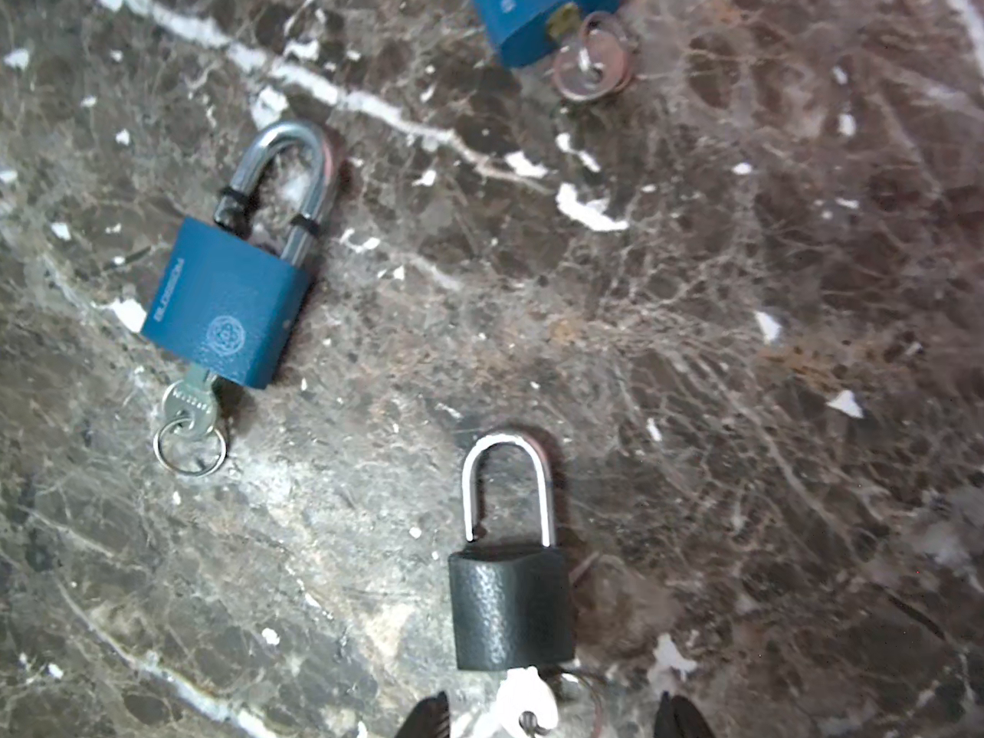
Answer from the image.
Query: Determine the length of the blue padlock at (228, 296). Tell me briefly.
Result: 7.0 cm or so.
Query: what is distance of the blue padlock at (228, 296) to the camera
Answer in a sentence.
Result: It's roughly 14.0 cm from the lens.
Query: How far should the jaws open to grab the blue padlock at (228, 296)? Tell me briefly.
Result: Close to 3.3 cm.
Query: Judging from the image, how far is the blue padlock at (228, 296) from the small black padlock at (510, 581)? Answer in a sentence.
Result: It comes to 10.5 cm.
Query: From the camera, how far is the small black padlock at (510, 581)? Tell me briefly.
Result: Roughly 13.2 cm.
